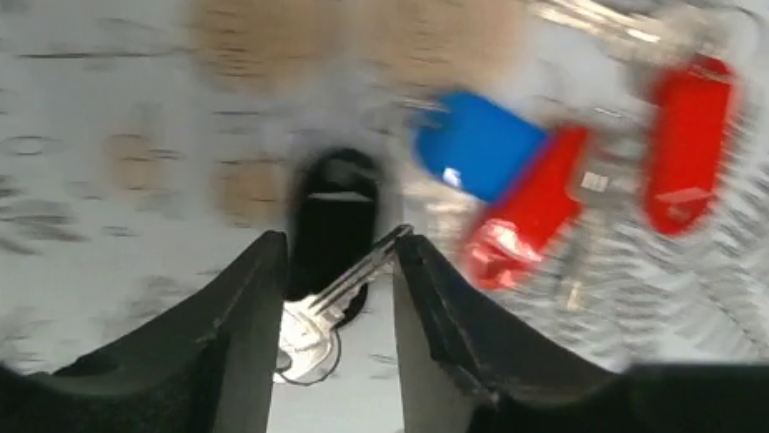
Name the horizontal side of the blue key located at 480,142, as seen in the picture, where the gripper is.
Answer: left
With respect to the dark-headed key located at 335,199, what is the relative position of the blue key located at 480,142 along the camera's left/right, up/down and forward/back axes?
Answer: right: 1.3 inches, up: 0.5 inches, back: 0.0 inches
